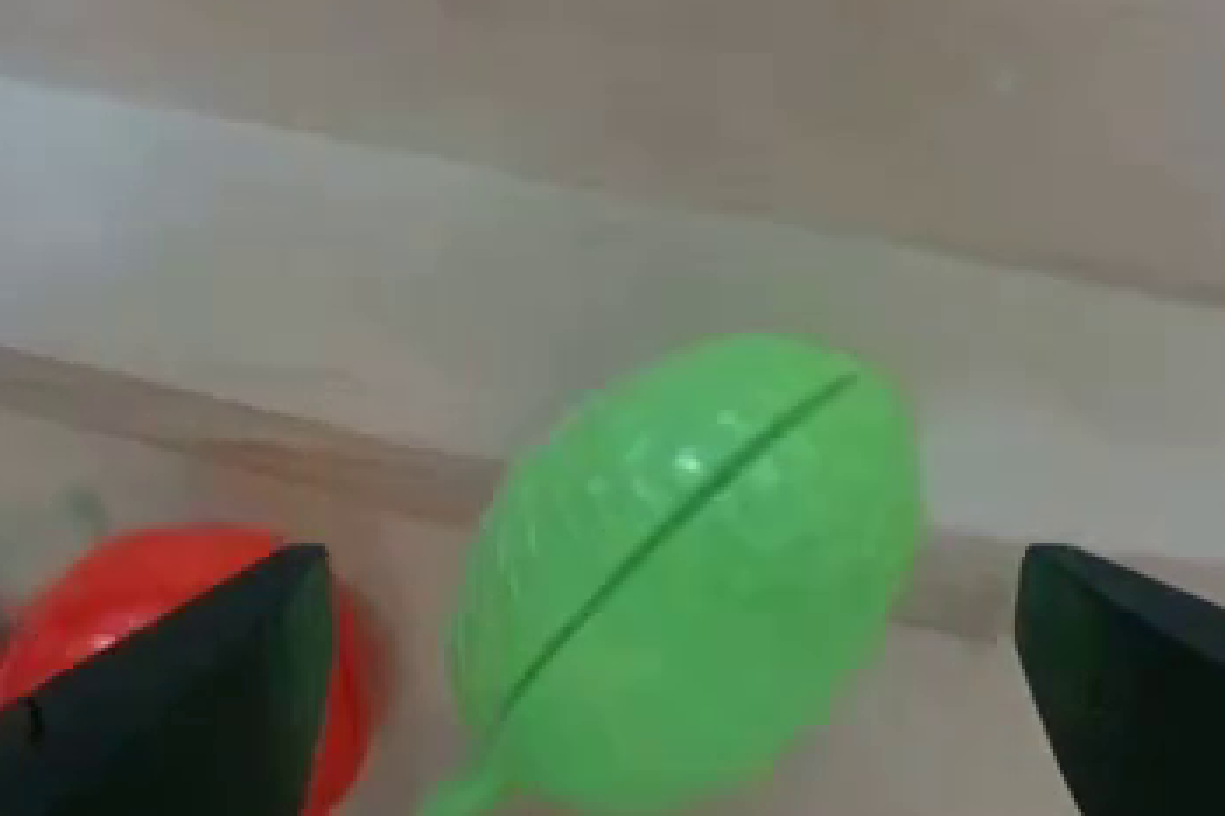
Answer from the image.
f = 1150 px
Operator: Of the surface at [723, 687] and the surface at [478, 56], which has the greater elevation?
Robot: surface at [723, 687]
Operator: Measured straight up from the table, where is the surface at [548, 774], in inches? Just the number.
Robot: 1.7
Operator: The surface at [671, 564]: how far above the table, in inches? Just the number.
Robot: 1.7
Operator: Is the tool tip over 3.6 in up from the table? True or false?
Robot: false
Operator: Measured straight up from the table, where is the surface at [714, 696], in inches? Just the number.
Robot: 1.7
